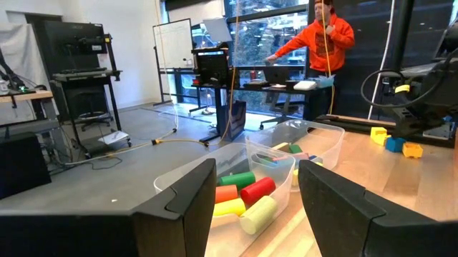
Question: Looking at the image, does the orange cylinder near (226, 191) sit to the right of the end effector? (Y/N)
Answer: N

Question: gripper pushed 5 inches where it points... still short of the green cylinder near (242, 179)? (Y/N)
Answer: Y

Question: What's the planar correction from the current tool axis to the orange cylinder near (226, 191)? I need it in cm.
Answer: 1.8 centimetres left, 16.7 centimetres down

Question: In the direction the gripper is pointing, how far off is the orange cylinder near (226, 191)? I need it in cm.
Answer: 22.5 centimetres

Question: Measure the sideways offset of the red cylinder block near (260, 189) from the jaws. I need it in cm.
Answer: 3.7 centimetres right

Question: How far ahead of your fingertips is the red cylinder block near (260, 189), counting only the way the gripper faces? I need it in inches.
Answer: 9.2 inches

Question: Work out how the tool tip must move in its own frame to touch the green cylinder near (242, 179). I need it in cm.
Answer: 0.9 centimetres right, 16.6 centimetres down, 26.0 centimetres forward

